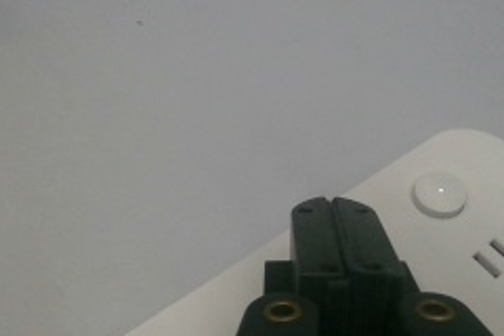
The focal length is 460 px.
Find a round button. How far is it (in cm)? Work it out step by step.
Position in the image: (442, 192)
Opposite edges: (414, 195), (467, 195)
Apparent size = 467 - 414 = 53 px
Real size ~ 1.4 cm
Depth = focal length * real size / apparent size = 460 * 1.4 / 53 = 12.2 cm
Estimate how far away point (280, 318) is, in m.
0.069
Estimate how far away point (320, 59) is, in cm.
20.9
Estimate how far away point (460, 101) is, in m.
0.193
